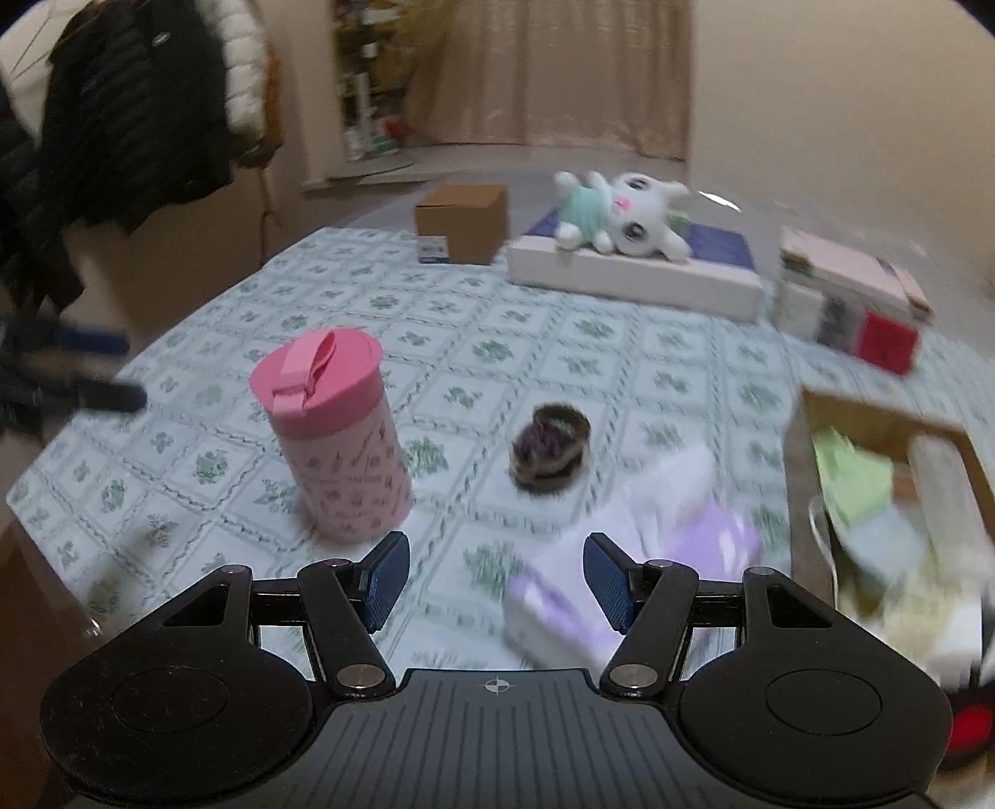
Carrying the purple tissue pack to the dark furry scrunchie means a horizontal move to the left in the frame.
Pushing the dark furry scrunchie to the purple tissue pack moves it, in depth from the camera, closer
